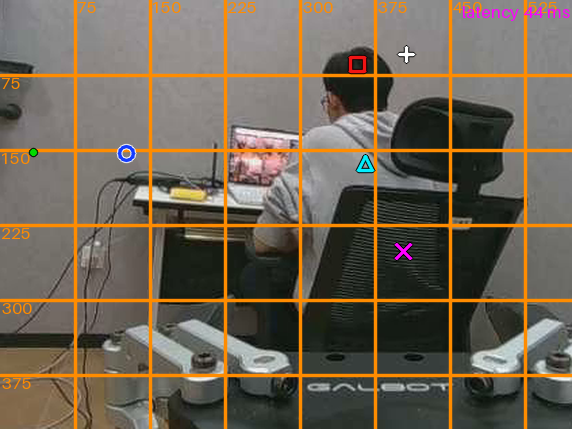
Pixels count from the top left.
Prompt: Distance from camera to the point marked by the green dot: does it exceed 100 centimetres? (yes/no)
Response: yes

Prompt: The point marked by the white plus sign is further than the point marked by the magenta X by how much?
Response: 122 centimetres

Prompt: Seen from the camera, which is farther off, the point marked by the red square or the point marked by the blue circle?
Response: the point marked by the blue circle

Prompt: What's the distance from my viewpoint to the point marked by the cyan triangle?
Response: 129 centimetres

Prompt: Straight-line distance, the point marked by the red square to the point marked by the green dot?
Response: 139 centimetres

